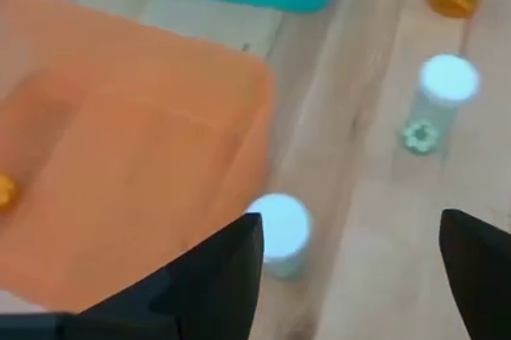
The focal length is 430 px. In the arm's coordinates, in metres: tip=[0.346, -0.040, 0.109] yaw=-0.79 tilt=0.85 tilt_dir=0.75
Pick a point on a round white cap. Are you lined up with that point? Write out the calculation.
Round white cap: pixel (286, 219)
Spot straight below the gripper: (321, 308)
Offset right in the picture: about -0.018 m
Offset up in the picture: about 0.023 m
Picture right, in the arm's axes = (cos(yaw), sin(yaw)) = (cos(-0.79), sin(-0.79)) = (0.704, -0.710)
Picture up, in the arm's axes = (-sin(yaw), cos(yaw)) = (0.710, 0.704)
Move = offset right * picture right + offset up * picture up = -0.018 * (0.704, -0.710) + 0.023 * (0.710, 0.704) = (0.004, 0.029) m
Target = tip + move = (0.346, -0.040) + (0.004, 0.029) = (0.350, -0.011) m
Distance to move = sqrt(0.004^2 + 0.029^2) = 0.029 m
Lined up (within 0.02 m)? 0.029 >= 0.02, so no
